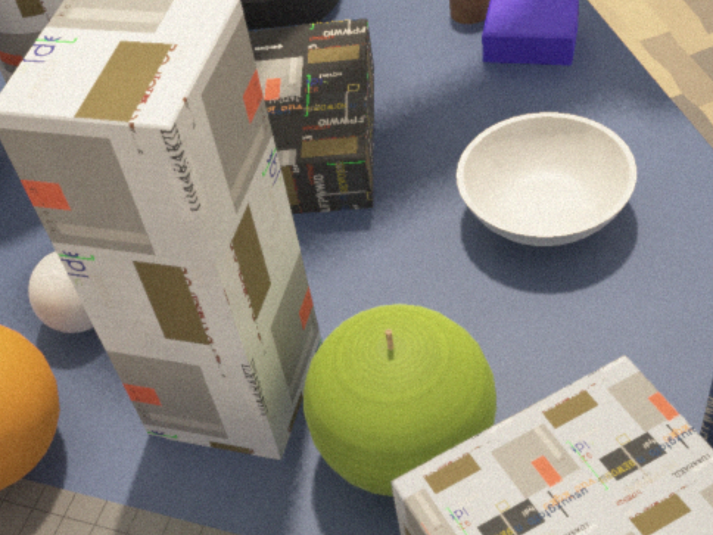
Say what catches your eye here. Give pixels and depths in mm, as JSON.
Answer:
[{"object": "bowl", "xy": [547, 177], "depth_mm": 574}, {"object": "box", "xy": [168, 210], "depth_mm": 365}]

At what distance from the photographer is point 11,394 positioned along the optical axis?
0.450 m

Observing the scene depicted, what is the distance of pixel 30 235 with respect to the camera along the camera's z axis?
0.600 metres

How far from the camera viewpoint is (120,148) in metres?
0.347

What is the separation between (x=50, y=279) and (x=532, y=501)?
0.861 feet

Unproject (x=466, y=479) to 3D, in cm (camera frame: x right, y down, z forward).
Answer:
(4.0, 7.7, 39.3)

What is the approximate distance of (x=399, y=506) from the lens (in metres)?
0.403

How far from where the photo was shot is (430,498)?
1.279ft

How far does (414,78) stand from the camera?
646mm

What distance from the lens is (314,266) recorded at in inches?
22.00

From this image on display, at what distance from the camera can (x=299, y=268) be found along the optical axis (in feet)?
1.562

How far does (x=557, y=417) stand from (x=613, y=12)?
4.345ft

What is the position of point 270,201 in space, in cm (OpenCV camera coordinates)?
(-3.4, -2.6, 42.9)

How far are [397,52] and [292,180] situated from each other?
0.472 feet
